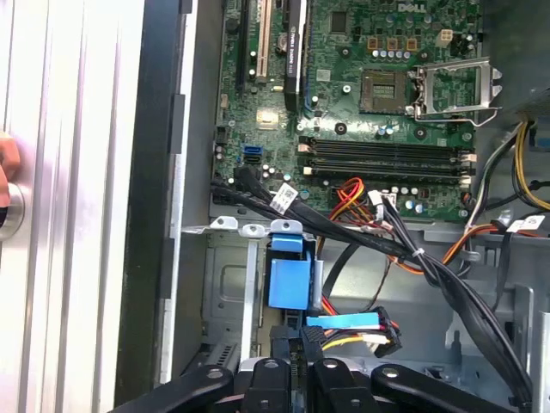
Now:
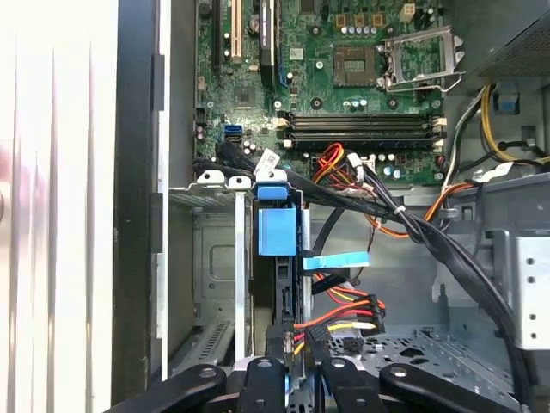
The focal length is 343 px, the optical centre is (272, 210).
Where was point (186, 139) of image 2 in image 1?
[205, 160]
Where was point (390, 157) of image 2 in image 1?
[413, 190]
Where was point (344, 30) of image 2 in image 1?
[375, 53]
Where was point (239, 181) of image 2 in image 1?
[253, 229]
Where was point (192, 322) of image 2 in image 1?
[199, 340]
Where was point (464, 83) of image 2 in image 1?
[499, 117]
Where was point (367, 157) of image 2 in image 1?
[389, 190]
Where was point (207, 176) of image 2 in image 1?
[221, 222]
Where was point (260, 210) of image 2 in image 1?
[273, 260]
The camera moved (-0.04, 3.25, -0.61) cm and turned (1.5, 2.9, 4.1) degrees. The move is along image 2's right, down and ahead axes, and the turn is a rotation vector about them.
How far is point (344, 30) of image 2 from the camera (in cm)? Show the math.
In image 1: (375, 53)
Lens distortion: small
Without the rotation = (375, 53) rotated by (-1.5, -2.9, -4.1) degrees = (344, 60)
Parallax in y = 60 - 30 = 30 px
Pixels from centre = 60 - 210 = -150 px
Depth = (focal length × move down - pixels from centre × move ahead) / parallax = (343 × 3.25 - (-150) × (-0.61)) / 30 = (1114.75 - 91.5) / 30 = 1023.25 / 30 = 34.1 cm
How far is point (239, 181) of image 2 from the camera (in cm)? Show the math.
In image 1: (253, 229)
Lens distortion: small
Without the rotation = (253, 229) rotated by (-1.5, -2.9, -4.1) degrees = (237, 240)
Parallax in y = 240 - 181 = 59 px
Pixels from centre = 240 - 210 = 30 px
Depth = (focal length × move down - pixels from centre × move ahead) / parallax = (343 × 3.25 - 30 × (-0.61)) / 59 = (1114.75 - (-18.3)) / 59 = 1133.05 / 59 = 19.2 cm
